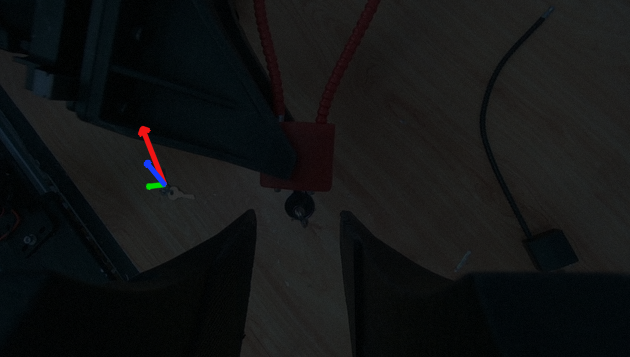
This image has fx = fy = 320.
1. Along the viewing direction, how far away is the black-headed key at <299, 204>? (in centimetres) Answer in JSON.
{"value_cm": 15.8}
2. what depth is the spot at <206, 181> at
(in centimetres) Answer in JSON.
{"value_cm": 38.4}
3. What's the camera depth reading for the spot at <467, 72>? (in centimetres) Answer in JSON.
{"value_cm": 33.5}
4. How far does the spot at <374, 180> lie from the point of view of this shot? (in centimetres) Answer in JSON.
{"value_cm": 34.7}
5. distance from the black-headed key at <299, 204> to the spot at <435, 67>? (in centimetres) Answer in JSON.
{"value_cm": 26.5}
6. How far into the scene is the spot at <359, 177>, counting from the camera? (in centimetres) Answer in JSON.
{"value_cm": 35.0}
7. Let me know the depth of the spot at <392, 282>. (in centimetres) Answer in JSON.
{"value_cm": 6.6}
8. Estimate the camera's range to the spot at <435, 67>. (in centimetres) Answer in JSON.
{"value_cm": 34.2}
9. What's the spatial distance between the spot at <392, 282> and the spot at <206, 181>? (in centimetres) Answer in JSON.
{"value_cm": 34.9}
